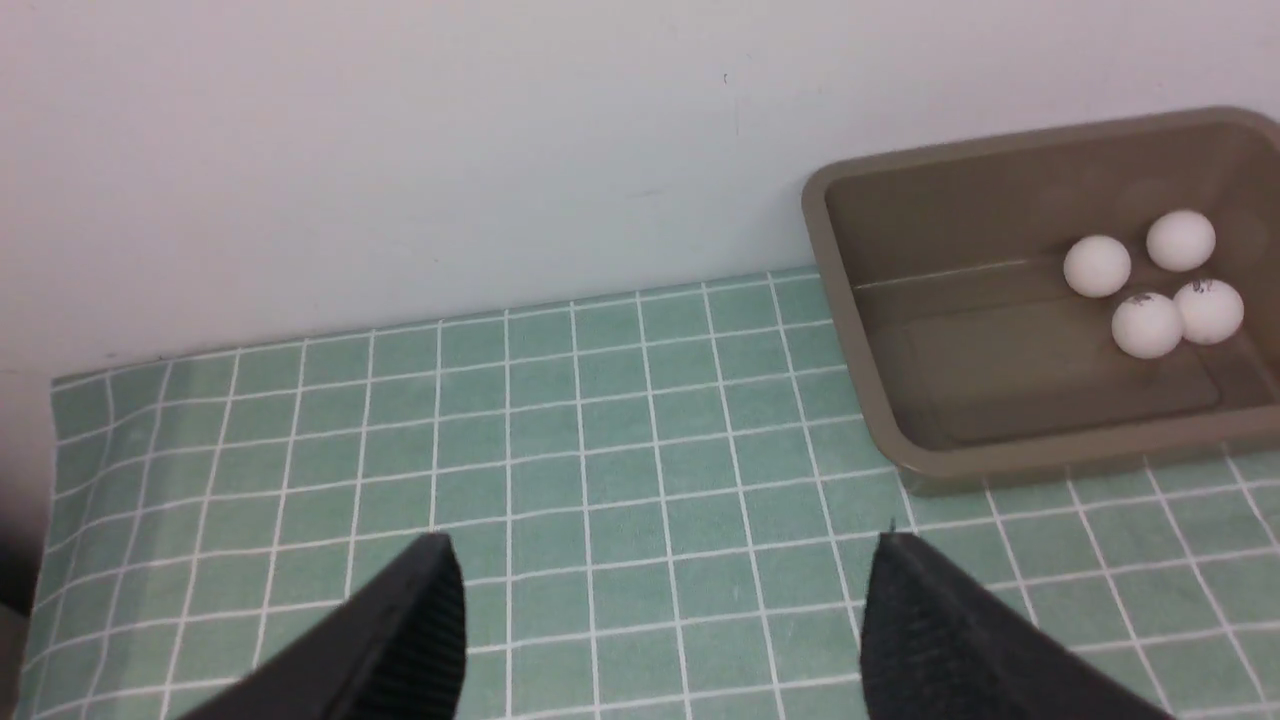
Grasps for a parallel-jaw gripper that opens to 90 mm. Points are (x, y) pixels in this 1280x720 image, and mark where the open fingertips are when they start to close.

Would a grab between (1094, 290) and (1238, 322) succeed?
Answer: No

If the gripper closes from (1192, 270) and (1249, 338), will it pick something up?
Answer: No

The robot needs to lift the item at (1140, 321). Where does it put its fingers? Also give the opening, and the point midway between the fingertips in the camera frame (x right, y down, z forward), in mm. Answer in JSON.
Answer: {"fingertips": [[1093, 317], [1240, 341]], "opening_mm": 87, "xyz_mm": [334, -27, 581]}

